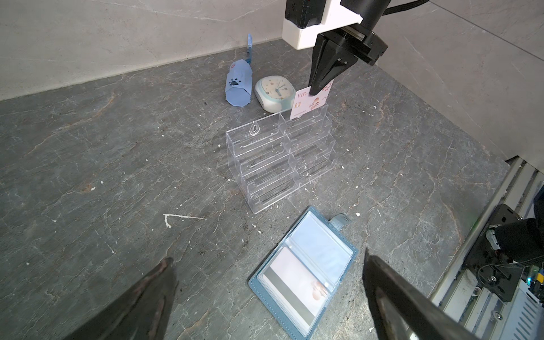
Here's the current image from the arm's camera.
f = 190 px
1. How far back from the lens is the blue paper pouch at (x=238, y=85)?
[A] 41cm
[B] 84cm
[A] 41cm
2. Check which of the credit card at (x=308, y=102) and the small clock at (x=275, y=94) is farther from the camera.
[A] the small clock
[B] the credit card
[A] the small clock
3. Is the spot at pixel (x=90, y=106) nearer the camera than the spot at pixel (x=397, y=59) is?
[A] No
[B] Yes
[B] Yes
